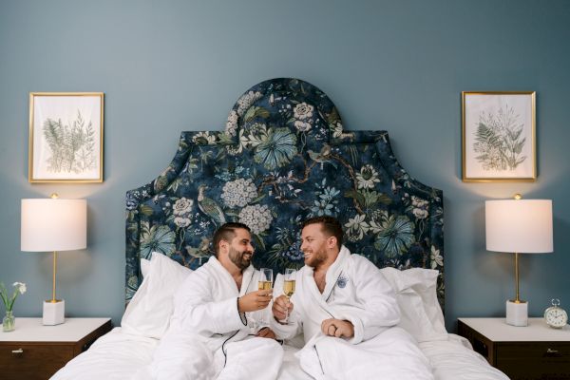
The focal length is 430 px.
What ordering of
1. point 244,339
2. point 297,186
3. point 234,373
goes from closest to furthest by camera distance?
point 234,373 < point 244,339 < point 297,186

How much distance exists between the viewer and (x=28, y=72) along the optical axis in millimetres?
2824

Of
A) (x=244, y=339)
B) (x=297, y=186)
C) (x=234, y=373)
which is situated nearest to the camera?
(x=234, y=373)

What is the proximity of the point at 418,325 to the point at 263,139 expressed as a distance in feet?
4.59

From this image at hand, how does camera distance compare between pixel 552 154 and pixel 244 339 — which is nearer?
pixel 244 339

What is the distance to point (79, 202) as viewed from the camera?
2605 mm

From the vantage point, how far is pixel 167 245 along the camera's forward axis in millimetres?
2633

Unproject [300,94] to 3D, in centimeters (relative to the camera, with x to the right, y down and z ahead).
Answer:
(10, -60, 269)

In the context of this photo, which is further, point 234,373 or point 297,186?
point 297,186

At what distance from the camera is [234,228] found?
7.86ft

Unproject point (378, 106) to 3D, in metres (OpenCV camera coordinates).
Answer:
(0.61, -0.54, 2.80)

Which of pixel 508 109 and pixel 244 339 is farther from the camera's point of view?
pixel 508 109

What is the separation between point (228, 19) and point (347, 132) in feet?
3.54

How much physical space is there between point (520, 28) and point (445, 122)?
0.80 m

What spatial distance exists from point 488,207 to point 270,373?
1.66m

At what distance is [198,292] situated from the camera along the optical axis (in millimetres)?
2203

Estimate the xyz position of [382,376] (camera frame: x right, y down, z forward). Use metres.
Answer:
(0.38, 0.74, 1.70)

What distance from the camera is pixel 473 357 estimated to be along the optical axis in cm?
206

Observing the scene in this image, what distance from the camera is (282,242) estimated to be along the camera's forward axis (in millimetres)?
2619

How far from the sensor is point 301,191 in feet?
8.68

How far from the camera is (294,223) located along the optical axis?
263cm

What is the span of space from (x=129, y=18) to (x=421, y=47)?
1.92 metres

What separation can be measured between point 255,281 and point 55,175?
59.4 inches
